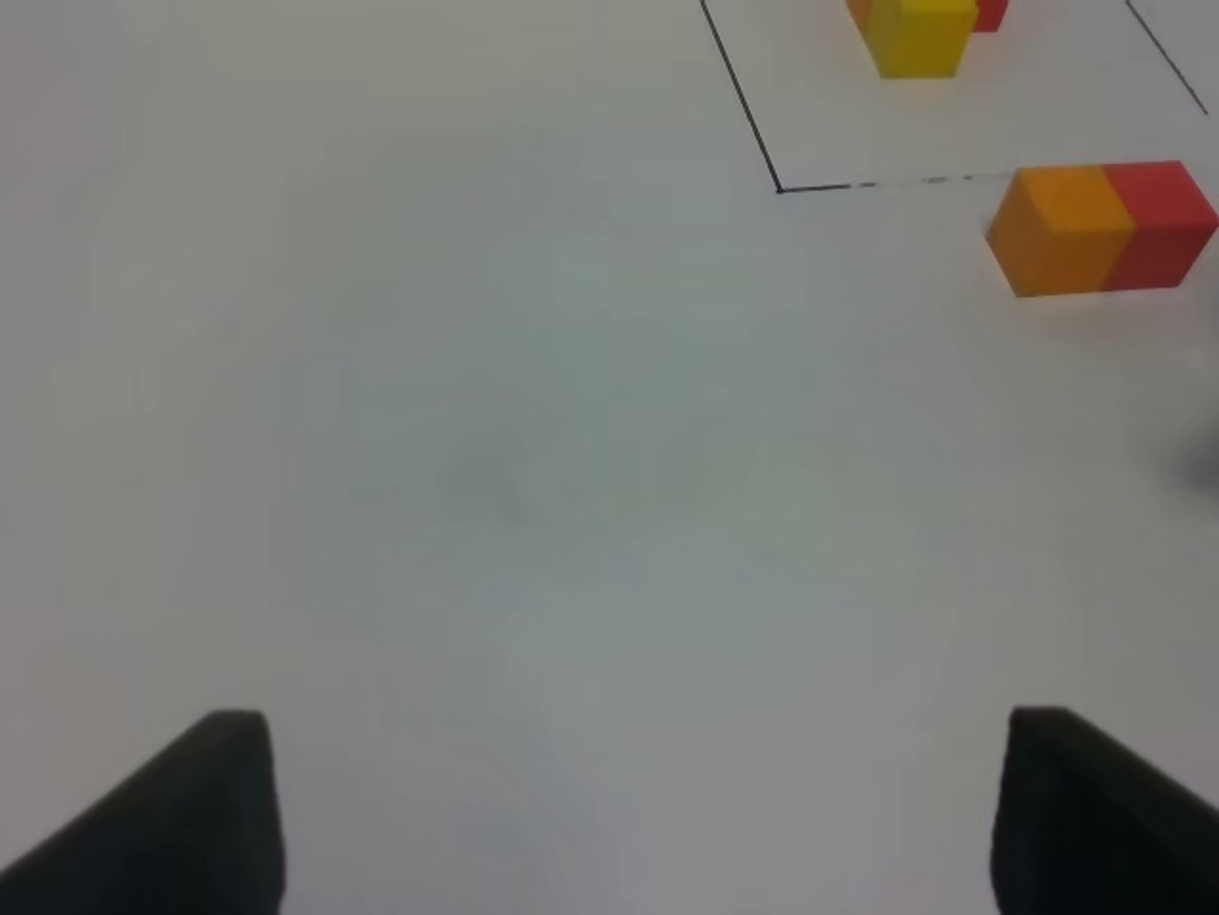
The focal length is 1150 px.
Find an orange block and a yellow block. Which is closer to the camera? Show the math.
Orange block: pixel (1059, 233), depth ≈ 48.3 cm
Yellow block: pixel (917, 37), depth ≈ 58.7 cm
Compare the depths: 48.3 < 58.7
Answer: orange block
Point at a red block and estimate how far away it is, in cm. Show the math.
Position in the image: (1174, 218)
Opposite edges: (1161, 162), (1161, 286)
Apparent span = 286 − 162 = 124 px
Real span ≈ 5.3 cm
Distance from the camera = focal length × real span ÷ apparent span = 1150 × 5.3 ÷ 124 = 49.2 cm
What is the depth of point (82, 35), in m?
0.565
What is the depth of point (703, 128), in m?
0.564
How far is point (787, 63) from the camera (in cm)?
60.3
